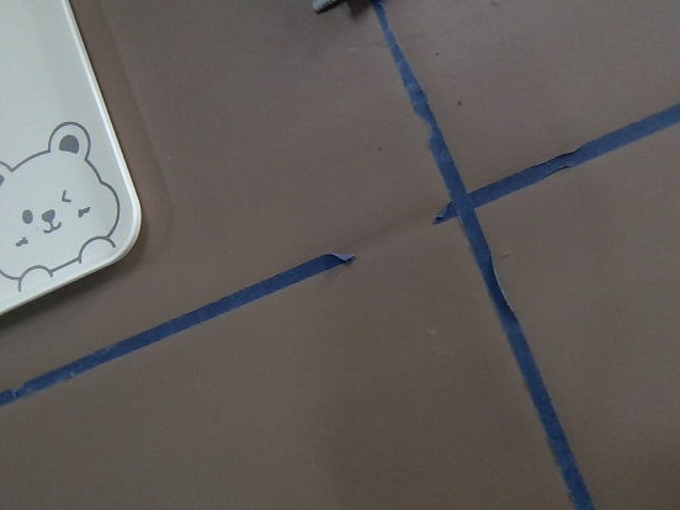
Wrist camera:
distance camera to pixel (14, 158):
16.5 inches
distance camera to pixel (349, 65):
14.1 inches
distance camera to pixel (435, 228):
13.5 inches
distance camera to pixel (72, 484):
16.1 inches
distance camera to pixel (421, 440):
13.6 inches
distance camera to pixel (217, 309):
15.0 inches
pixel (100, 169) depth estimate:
15.8 inches
